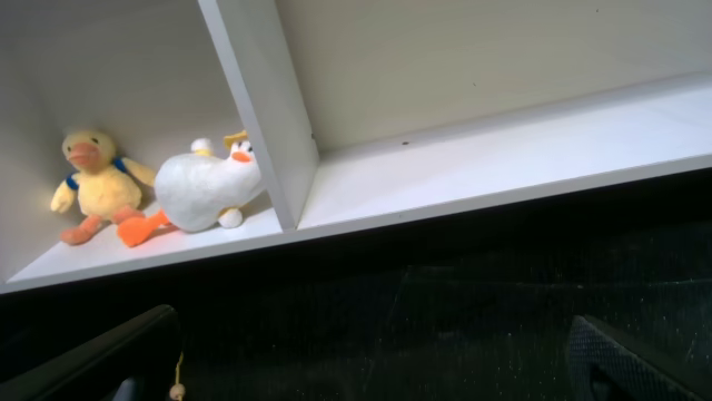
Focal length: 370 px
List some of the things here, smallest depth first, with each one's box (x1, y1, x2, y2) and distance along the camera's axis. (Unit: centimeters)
1. white duck plush toy: [118, 131, 264, 246]; 33.4 cm
2. yellow duck plush toy: [50, 130, 156, 245]; 41.9 cm

